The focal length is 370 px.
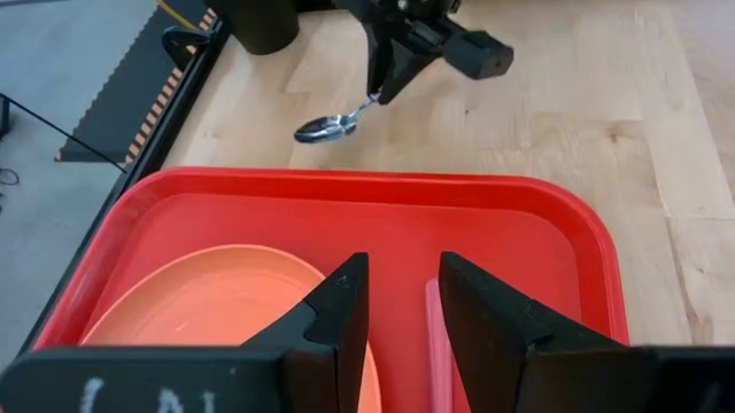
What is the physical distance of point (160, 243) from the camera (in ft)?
1.224

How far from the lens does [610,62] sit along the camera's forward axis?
0.361 metres

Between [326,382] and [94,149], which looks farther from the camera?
[94,149]

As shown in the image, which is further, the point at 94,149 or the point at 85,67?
the point at 85,67

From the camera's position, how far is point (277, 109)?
431 millimetres

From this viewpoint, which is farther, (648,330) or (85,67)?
(85,67)

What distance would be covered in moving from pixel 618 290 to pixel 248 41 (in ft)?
1.548

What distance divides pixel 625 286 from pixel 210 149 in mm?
418

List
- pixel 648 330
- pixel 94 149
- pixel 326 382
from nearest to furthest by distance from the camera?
pixel 326 382 → pixel 648 330 → pixel 94 149

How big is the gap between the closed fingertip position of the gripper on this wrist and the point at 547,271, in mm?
211

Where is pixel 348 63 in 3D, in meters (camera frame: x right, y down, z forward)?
(-0.026, -0.174, 0.442)

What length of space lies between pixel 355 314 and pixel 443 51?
249 mm

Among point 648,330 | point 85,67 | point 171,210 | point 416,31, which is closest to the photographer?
point 648,330

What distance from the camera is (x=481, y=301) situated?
0.247ft

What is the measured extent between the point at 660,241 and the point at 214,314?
1.167ft

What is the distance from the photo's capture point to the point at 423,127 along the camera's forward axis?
37.2 centimetres

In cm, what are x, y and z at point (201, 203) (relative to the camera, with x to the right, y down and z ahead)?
(-17.6, -0.6, 38.6)

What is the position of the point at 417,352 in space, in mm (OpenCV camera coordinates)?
(34, 105, 272)

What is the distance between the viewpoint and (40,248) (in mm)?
1637

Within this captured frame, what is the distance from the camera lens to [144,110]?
190.2cm

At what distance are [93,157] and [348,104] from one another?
1984mm

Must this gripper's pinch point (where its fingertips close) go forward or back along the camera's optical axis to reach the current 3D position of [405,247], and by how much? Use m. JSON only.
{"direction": "forward", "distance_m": 0.205}

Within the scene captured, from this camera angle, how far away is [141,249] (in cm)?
37.6

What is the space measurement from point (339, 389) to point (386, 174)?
0.889 feet

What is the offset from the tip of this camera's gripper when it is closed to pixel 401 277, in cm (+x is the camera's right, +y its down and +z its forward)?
(1.5, 3.6, 19.3)

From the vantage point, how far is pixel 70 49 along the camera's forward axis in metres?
2.403

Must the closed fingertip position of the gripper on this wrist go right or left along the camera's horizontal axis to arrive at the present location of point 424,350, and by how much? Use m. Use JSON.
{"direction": "right", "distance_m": 0.029}
